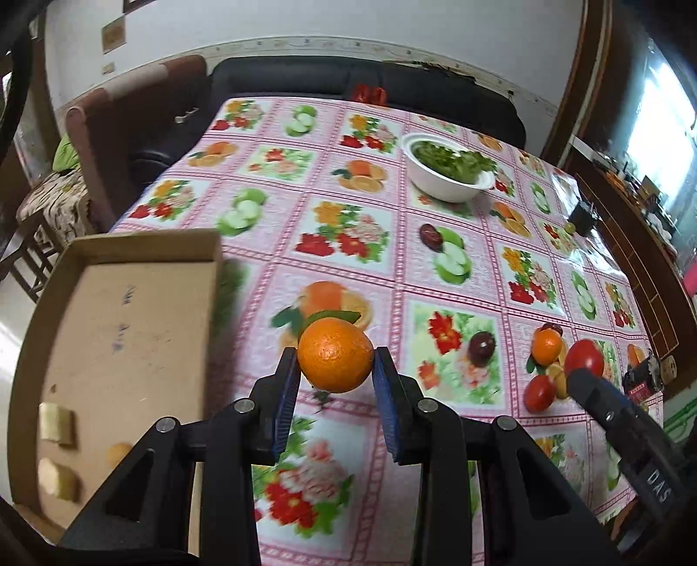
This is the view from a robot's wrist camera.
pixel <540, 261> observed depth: 11.8 in
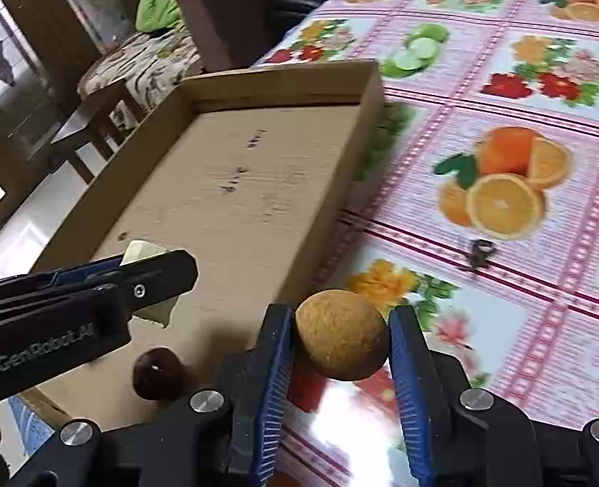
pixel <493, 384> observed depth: 6.7 in
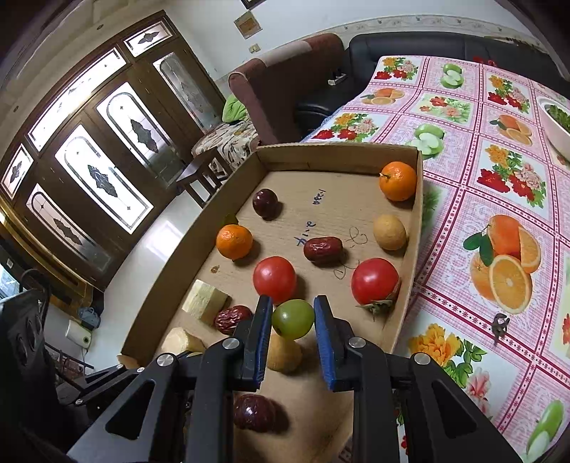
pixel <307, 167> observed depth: 9.9 in
